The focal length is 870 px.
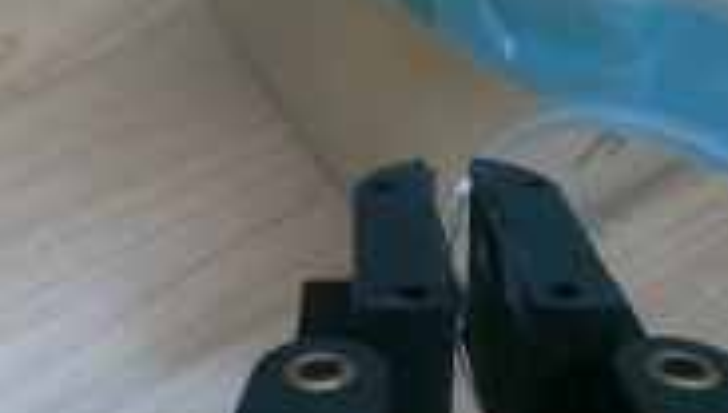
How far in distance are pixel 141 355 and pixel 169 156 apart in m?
0.061

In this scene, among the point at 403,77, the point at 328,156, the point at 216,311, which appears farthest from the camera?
the point at 328,156

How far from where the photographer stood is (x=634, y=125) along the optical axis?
145 millimetres

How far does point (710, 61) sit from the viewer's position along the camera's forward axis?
136mm

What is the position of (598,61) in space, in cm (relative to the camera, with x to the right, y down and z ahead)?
(3.8, -2.4, 14.1)

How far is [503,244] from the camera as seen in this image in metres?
0.092

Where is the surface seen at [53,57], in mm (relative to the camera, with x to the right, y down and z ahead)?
(-92, -45, 256)

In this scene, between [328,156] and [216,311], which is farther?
[328,156]

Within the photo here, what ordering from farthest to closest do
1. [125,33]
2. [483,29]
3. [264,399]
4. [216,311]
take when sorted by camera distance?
[125,33]
[216,311]
[483,29]
[264,399]

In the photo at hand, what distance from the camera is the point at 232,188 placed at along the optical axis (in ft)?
0.792

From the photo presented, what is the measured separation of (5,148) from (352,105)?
9.6cm

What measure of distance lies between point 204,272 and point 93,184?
0.131 feet

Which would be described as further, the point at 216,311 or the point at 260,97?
the point at 260,97

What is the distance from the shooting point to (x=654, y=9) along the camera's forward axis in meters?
0.132

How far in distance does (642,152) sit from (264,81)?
0.372 ft

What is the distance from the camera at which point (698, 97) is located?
0.457 feet

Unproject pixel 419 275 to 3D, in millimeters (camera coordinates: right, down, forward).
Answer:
(5, 7, 86)

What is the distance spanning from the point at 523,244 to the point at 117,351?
14.3 centimetres

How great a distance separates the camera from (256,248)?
0.232 m

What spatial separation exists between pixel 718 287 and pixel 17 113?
208 millimetres

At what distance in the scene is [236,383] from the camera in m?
0.210

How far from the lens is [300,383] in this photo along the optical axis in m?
0.072

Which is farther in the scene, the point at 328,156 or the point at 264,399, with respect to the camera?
the point at 328,156
